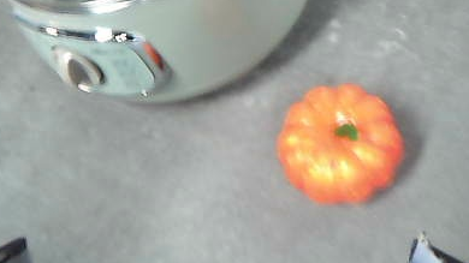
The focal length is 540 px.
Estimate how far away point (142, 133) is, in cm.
45.6
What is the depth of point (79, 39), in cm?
35.9
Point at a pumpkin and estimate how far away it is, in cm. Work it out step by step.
Location: (342, 144)
Opposite edges: (277, 144), (404, 144)
Size in pixels = 404 - 277 = 127 px
Real size ~ 8.3 cm
Distance from the camera = focal length * real size / size in pixels = 540 * 8.3 / 127 = 35.3 cm
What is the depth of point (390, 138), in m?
0.346
